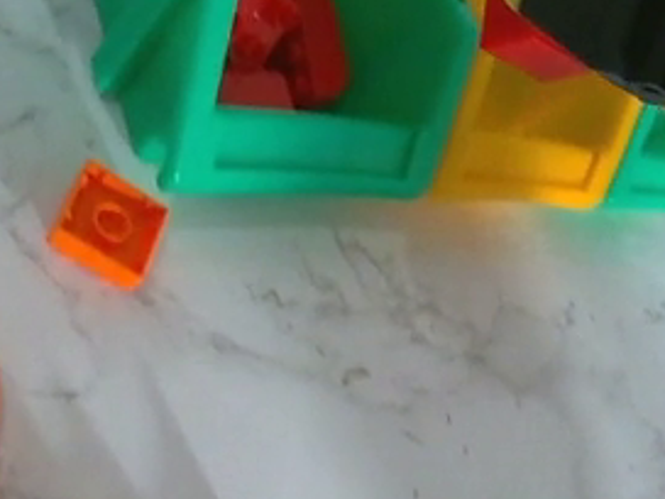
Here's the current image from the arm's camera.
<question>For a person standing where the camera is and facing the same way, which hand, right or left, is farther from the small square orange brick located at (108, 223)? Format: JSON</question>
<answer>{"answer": "right"}</answer>
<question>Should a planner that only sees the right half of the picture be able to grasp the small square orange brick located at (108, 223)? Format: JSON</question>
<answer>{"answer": "no"}</answer>
